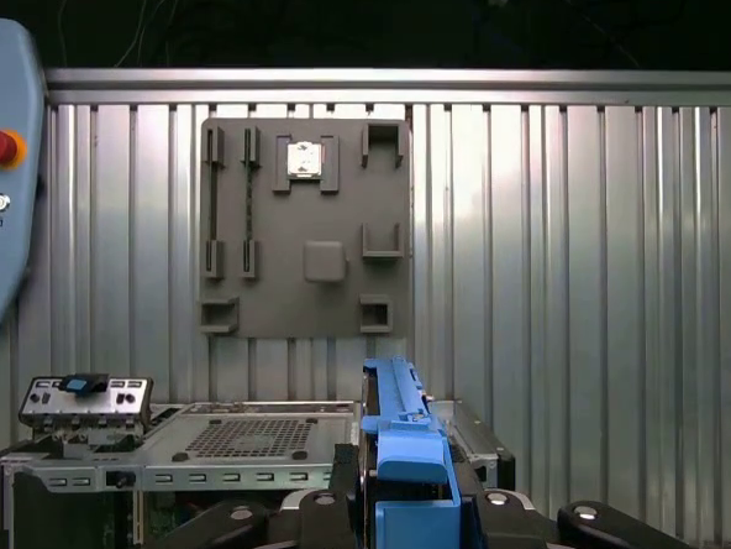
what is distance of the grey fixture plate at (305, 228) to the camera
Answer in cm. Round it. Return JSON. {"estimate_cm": 48}
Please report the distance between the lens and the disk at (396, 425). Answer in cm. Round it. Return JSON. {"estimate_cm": 13}
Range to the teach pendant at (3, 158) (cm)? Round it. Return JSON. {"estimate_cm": 45}
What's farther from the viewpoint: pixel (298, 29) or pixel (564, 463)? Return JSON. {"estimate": "pixel (298, 29)"}
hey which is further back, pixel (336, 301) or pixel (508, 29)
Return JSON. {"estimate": "pixel (508, 29)"}
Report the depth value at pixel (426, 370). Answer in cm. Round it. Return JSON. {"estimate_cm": 49}
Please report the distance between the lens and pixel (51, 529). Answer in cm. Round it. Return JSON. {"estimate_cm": 38}
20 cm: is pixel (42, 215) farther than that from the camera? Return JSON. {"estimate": true}
